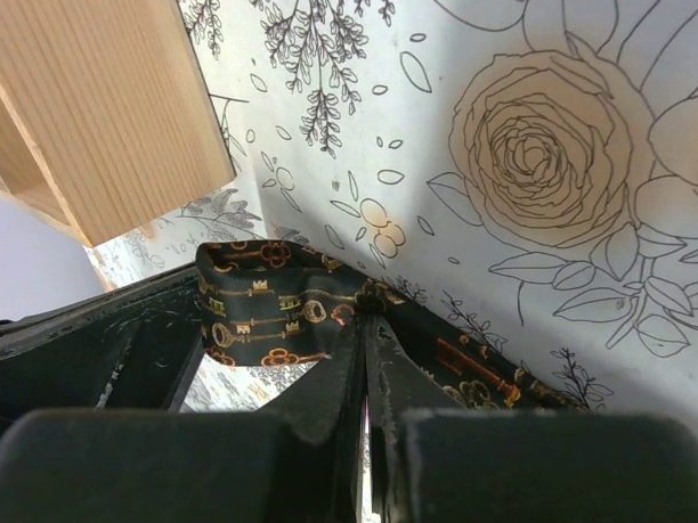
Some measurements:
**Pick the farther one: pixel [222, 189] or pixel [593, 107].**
pixel [222, 189]

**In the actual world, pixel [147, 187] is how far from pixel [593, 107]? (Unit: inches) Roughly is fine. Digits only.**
5

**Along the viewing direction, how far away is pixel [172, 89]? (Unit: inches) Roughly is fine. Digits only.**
6

